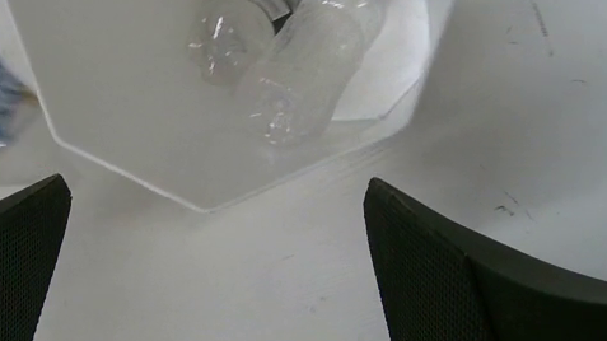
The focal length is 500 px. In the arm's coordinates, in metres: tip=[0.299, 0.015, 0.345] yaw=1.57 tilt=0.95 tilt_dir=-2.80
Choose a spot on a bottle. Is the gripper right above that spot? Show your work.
Bottle: pixel (233, 31)
Where the gripper would land: (385, 147)
Offset right in the picture ≈ -0.102 m
Offset up in the picture ≈ 0.094 m
Picture right, in the arm's axes = (cos(yaw), sin(yaw)) = (cos(1.57), sin(1.57)) = (0.001, 1.000)
Picture up, in the arm's axes = (-sin(yaw), cos(yaw)) = (-1.000, 0.001)
Move = offset right × picture right + offset up × picture up = -0.102 × (0.001, 1.000) + 0.094 × (-1.000, 0.001) = (-0.094, -0.102) m
Goal = tip + move = (0.299, 0.015) + (-0.094, -0.102) = (0.205, -0.087) m
Length of the move = √((-0.094)² + (-0.102)²) = 0.139 m
Lined up (within 0.02 m)? 0.139 ≥ 0.02, so no
